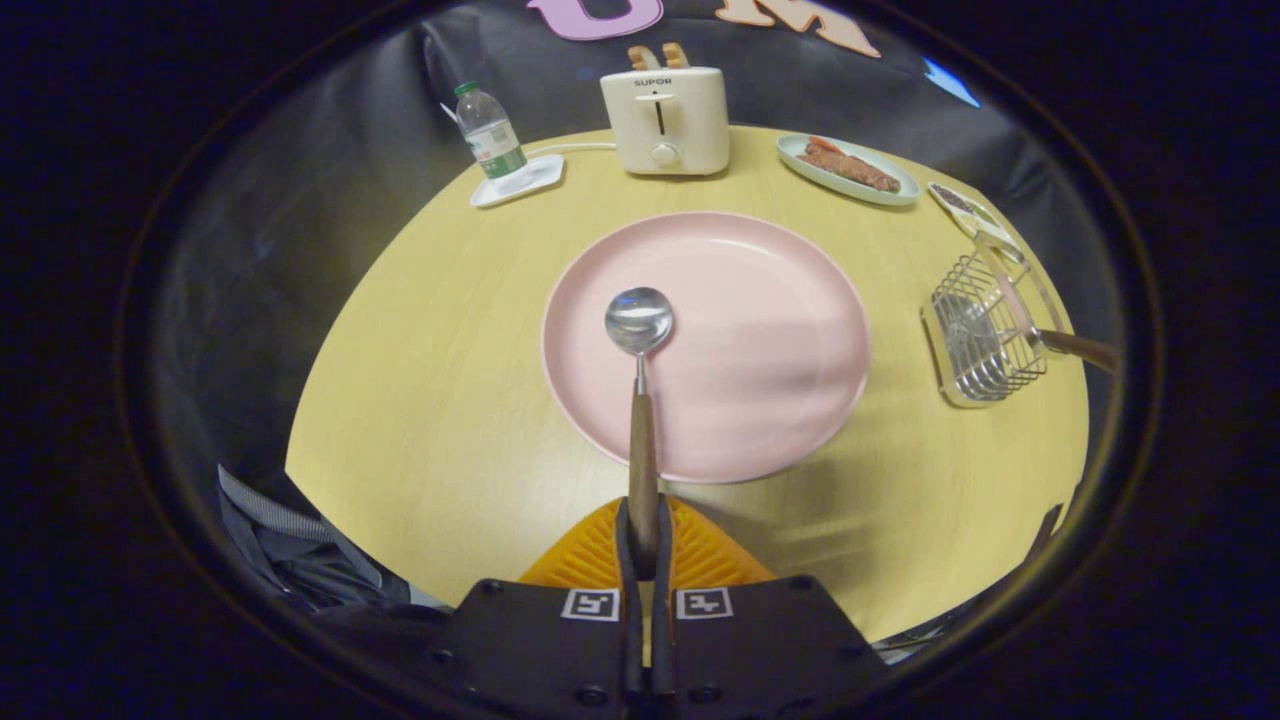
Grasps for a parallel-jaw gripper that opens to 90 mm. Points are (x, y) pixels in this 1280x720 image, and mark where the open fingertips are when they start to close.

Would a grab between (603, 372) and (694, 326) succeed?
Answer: No

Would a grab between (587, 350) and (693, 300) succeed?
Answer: Yes

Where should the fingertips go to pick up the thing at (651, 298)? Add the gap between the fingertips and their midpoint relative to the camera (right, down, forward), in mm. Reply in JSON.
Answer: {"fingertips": [[591, 332], [687, 311]], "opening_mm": 67, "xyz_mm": [-6, -40, 218]}

